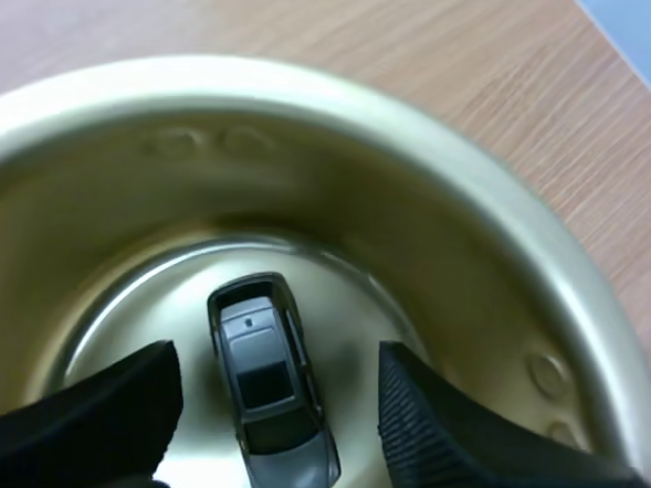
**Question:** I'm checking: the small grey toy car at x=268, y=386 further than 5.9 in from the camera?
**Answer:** No

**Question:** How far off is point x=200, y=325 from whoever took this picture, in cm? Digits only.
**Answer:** 14

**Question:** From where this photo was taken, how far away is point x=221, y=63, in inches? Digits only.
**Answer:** 3

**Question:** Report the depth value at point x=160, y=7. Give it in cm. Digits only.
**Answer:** 16

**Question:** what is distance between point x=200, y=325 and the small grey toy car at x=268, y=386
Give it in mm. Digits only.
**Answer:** 37

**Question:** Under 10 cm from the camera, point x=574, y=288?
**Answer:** Yes

